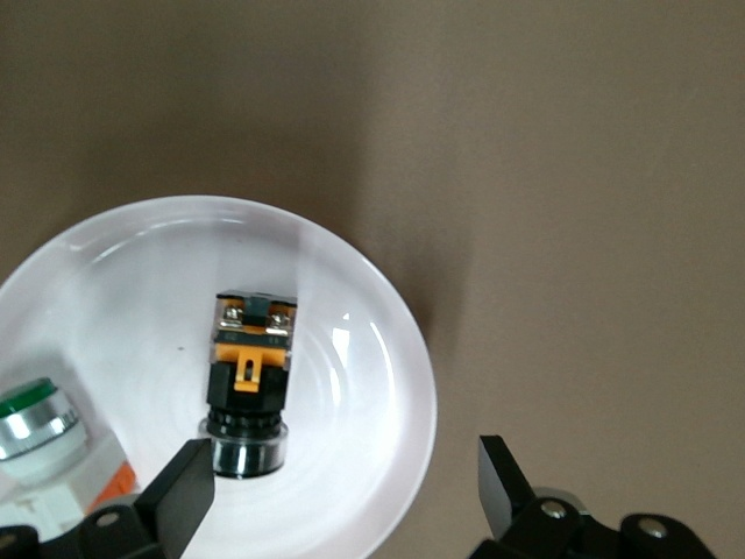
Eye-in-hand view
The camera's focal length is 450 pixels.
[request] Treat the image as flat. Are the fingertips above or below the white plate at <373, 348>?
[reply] In the image, the fingertips are below the white plate at <373, 348>.
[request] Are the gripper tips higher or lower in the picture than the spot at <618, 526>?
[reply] The gripper tips are higher in the picture.
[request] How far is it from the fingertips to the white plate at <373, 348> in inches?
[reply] About 1.8 inches from the white plate at <373, 348>.
